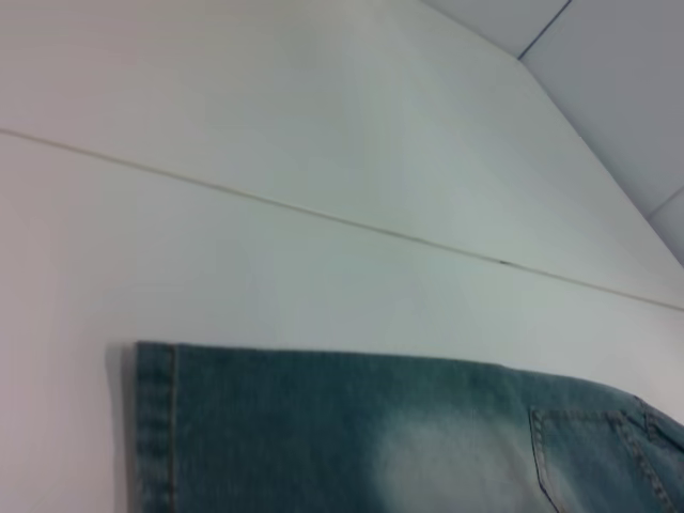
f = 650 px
Of pixel x=333, y=414 and pixel x=164, y=142, the more distant from the viewpoint is pixel x=164, y=142.
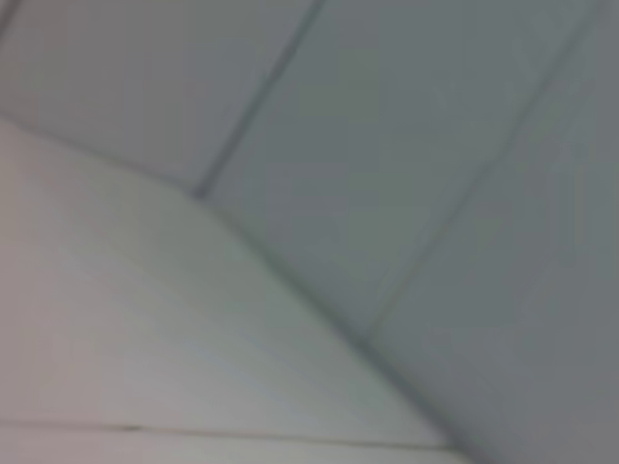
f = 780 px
Of pixel x=390, y=451 and pixel x=530, y=30, the more distant from the viewpoint is pixel x=530, y=30.
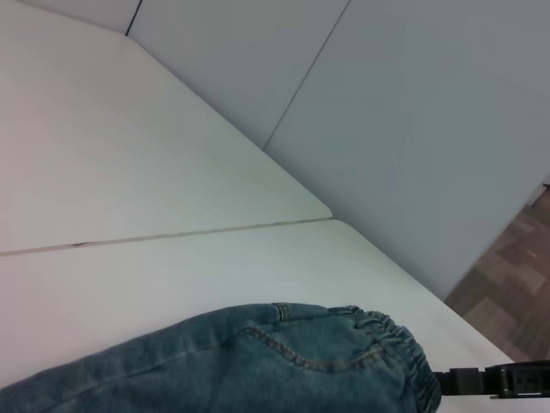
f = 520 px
Of pixel x=63, y=91 and pixel x=82, y=180, the more distant from the viewpoint is pixel x=63, y=91.
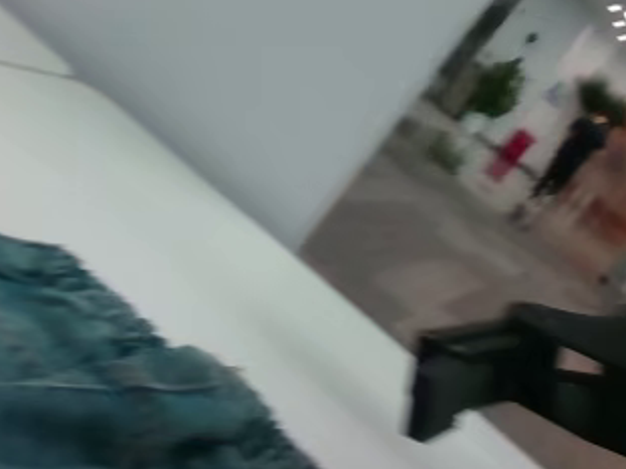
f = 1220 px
Of pixel x=496, y=262 and pixel x=288, y=67, the more distant from the viewpoint is pixel x=496, y=262.
